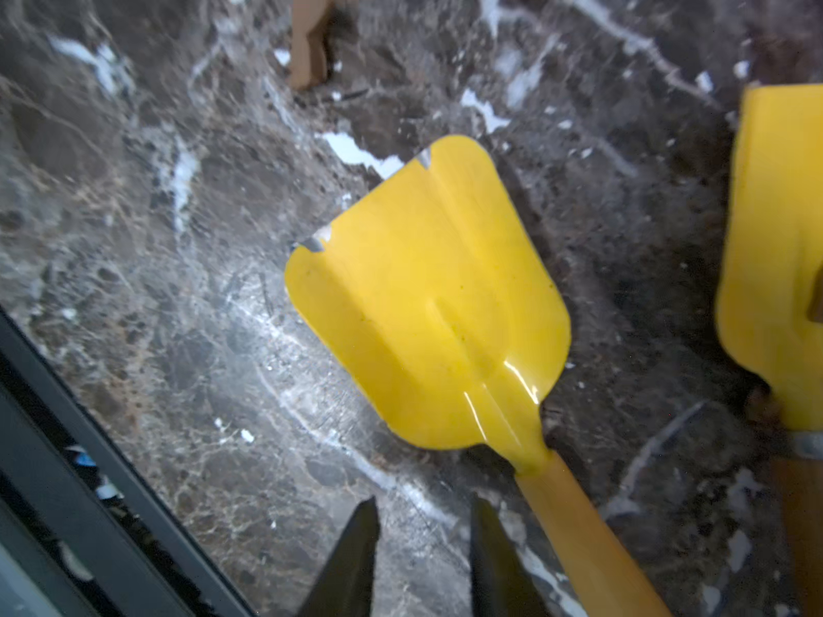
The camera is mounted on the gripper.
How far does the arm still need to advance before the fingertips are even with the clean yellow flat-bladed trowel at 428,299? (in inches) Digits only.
1.4

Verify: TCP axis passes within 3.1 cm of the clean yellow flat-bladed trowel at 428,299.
No

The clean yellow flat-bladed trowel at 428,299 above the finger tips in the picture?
Yes

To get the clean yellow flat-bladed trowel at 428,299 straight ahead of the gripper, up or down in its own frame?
up

